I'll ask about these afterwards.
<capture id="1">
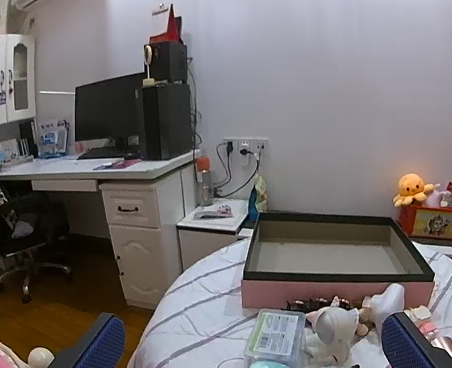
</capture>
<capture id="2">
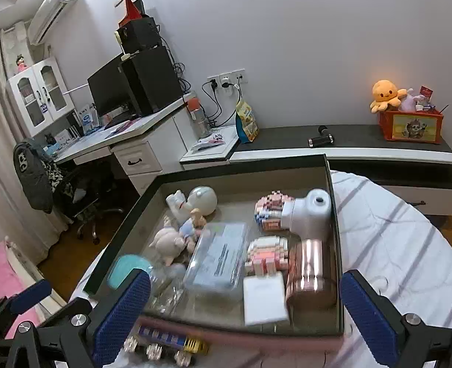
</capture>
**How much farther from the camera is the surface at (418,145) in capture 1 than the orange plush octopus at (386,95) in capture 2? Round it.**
0.6m

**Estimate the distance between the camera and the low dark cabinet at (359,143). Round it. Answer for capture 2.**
about 0.9m

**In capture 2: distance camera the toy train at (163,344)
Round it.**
about 0.2m

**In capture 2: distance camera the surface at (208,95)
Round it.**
about 1.4m

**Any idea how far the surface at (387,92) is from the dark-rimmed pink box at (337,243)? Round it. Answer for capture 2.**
about 1.0m

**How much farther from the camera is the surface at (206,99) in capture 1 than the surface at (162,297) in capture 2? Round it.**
1.5m

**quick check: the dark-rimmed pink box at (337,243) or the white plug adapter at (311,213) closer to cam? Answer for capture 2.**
the dark-rimmed pink box

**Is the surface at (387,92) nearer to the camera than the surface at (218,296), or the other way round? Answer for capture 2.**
the surface at (218,296)

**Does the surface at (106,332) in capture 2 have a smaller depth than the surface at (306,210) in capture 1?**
yes

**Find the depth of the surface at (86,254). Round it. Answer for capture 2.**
about 1.6m

